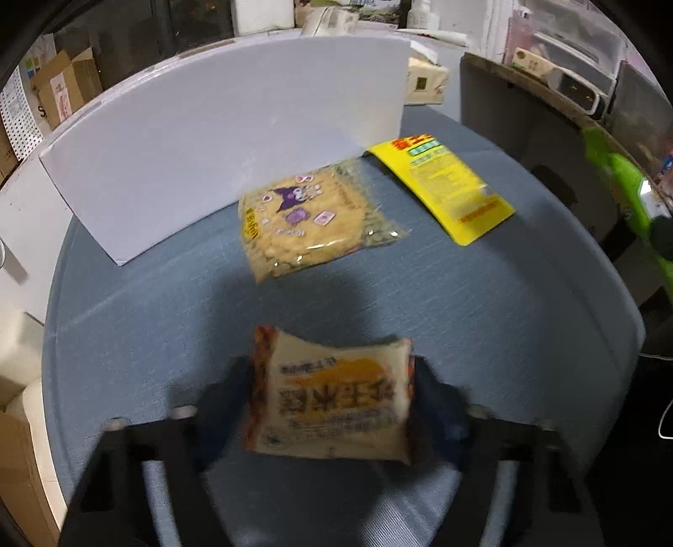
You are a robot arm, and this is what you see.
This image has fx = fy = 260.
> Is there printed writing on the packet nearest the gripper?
Yes, it has printed characters on it.
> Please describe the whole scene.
A dark gripper reaches over a blue-grey surface holding a few small packets, including a bright yellow one and a clear one with a cartoon print. A large white panel or box stands behind them. Cardboard boxes, plastic containers and other clutter can be seen around the edges.
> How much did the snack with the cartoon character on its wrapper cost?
Can't tell from the photo.
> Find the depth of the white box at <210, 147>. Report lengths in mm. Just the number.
136
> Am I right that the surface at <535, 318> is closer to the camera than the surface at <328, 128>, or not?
Yes.
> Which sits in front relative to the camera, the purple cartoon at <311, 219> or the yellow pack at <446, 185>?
purple cartoon
